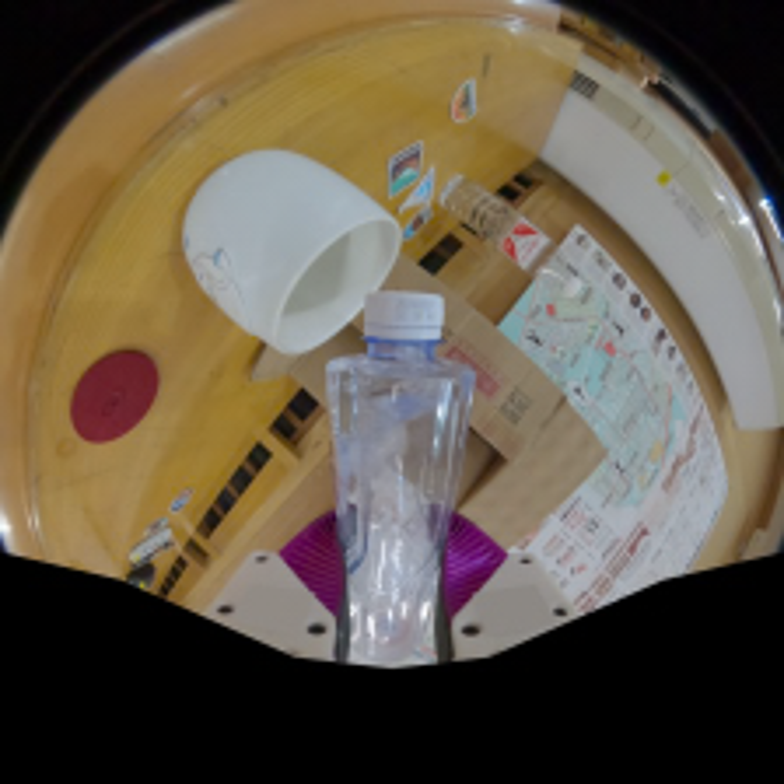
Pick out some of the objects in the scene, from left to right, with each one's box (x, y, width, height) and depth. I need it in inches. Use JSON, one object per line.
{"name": "sticker", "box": [172, 486, 20, 25], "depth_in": 14.6}
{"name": "white ceramic cup", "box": [182, 150, 220, 204], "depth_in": 3.9}
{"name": "sticker", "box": [388, 144, 36, 56], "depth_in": 10.0}
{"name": "sticker", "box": [399, 168, 35, 46], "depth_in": 12.6}
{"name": "sticker", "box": [402, 203, 32, 39], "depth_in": 15.1}
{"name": "clear bottle with label", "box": [441, 175, 112, 98], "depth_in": 13.3}
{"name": "sticker", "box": [500, 217, 50, 53], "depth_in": 13.1}

